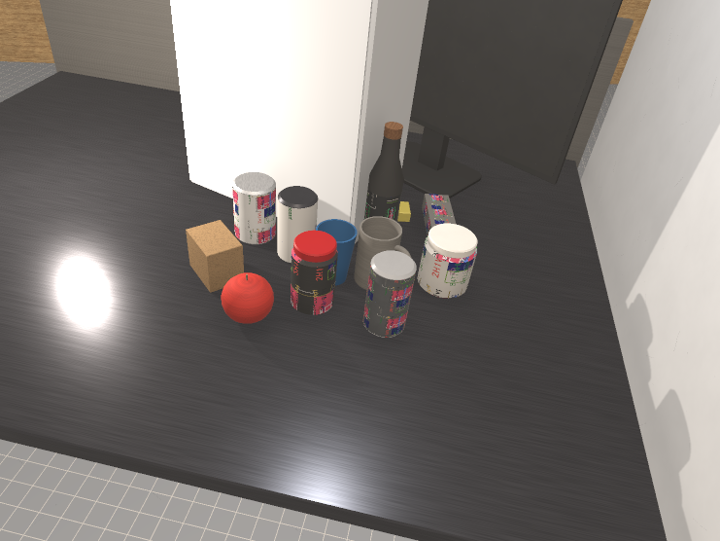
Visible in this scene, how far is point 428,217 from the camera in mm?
1061

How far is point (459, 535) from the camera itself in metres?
0.616

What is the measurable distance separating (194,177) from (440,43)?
1.845 feet

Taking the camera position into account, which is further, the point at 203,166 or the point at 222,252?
the point at 203,166

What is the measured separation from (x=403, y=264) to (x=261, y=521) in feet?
3.114

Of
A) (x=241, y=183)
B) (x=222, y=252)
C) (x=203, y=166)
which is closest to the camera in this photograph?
(x=222, y=252)

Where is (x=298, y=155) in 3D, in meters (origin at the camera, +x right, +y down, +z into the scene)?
(-0.106, -0.200, 0.963)

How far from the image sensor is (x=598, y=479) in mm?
688

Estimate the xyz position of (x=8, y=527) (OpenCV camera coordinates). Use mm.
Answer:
(-850, 621, 1340)

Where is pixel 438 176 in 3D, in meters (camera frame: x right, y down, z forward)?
(0.176, -0.209, 1.237)

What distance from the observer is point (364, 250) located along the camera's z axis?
0.884m

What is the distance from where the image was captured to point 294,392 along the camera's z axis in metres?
0.748

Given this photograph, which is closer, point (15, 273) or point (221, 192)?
point (15, 273)

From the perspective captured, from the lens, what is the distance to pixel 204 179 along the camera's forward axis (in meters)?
1.117

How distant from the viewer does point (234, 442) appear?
2.232 feet

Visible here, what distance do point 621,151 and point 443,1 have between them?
48.3cm

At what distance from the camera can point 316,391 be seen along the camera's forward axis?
75.2 centimetres

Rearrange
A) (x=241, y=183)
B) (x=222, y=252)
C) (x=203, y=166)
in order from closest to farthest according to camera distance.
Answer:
(x=222, y=252) < (x=241, y=183) < (x=203, y=166)

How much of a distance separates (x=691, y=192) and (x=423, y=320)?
44.1cm

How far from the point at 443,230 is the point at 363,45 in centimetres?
31.0

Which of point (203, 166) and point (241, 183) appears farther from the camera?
point (203, 166)

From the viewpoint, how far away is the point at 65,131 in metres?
1.253

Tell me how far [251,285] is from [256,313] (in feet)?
0.136
